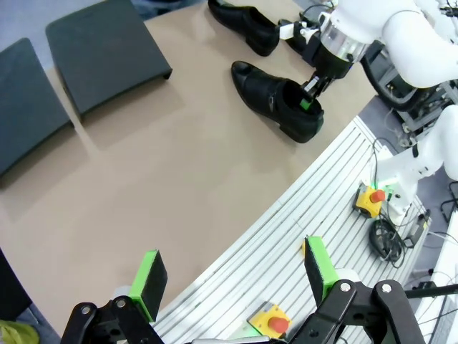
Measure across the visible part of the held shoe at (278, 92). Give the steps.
Real size ≈ 10.2 cm
Edge pixels: (262, 115), (289, 79)
Apparent size = √((289 − 262)² + (115 − 79)²) = 45 px
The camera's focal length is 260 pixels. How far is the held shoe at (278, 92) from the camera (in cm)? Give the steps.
Distance = focal length × real size ÷ apparent size = 260 × 10.2 ÷ 45 = 58.9 cm
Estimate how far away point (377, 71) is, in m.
2.361
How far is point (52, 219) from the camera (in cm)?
40.7
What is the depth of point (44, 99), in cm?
39.2
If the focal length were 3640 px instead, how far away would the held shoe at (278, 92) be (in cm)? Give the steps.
Distance = focal length × real size ÷ apparent size = 3640 × 10.2 ÷ 45 = 825.1 cm
